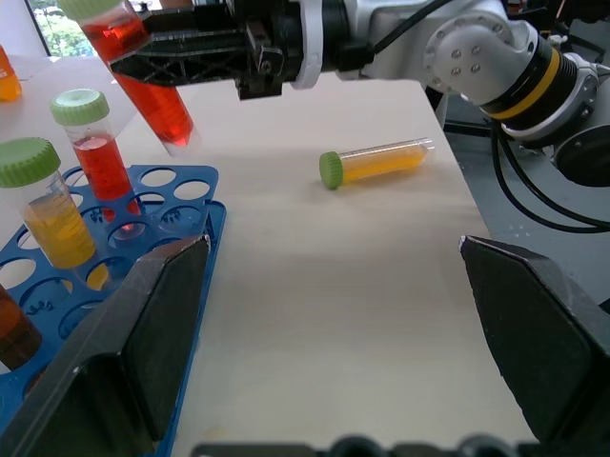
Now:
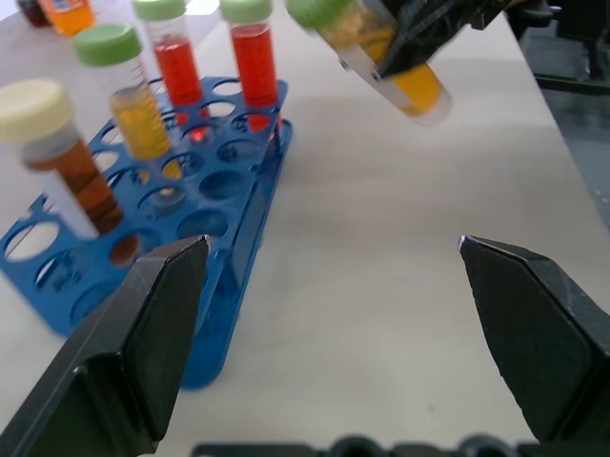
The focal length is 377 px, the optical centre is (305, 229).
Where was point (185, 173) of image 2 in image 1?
[113, 276]
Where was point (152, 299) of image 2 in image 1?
on the gripper
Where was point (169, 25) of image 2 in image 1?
[89, 127]
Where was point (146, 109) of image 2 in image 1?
[66, 219]
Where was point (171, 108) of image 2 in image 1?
[95, 203]
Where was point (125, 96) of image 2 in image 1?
[41, 206]
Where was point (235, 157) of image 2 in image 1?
hidden
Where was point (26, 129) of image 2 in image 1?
out of view
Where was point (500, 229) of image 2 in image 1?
[428, 309]
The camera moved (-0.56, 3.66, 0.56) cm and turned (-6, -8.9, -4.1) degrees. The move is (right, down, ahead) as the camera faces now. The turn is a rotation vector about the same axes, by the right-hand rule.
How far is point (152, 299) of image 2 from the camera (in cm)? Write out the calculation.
Same point in image 1: it moves with the camera, so can't triangulate
Estimated depth ≈ 6.7 cm
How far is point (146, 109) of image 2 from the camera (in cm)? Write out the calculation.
Same point in image 1: (66, 219)
Lens distortion: small
Without the rotation = (66, 219) rotated by (6, 8.9, 4.1) degrees = (142, 168)
Shift in y = 168 − 109 = 59 px
Pixels from centre = 168 − 229 = -61 px
Depth = (focal length × move down − pixels from centre × move ahead) / shift = (377 × 3.66 − (-61) × 0.56) / 59 = (1379.82 − (-34.16)) / 59 = 1413.98 / 59 = 24.0 cm
